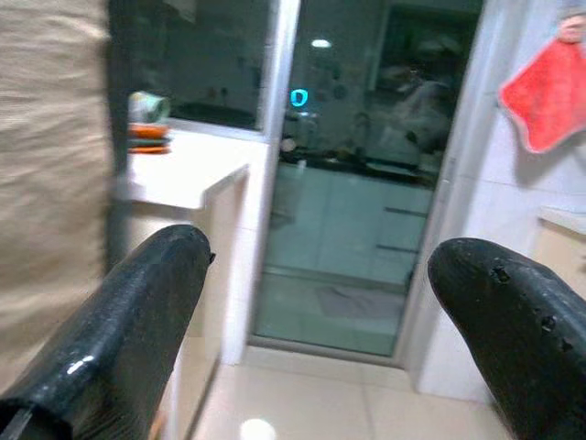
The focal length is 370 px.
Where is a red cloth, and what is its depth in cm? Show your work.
Location: (549, 91)
Edges: (531, 62), (575, 131)
Size in pixels = √((575 - 531)² + (131 - 62)²) = 82 px
Physical size ≈ 21.1 cm
Depth = focal length × physical size / size in pixels = 370 × 21.1 / 82 = 95.2 cm
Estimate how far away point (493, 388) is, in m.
0.079
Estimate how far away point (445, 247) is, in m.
0.095
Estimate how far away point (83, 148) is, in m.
0.388
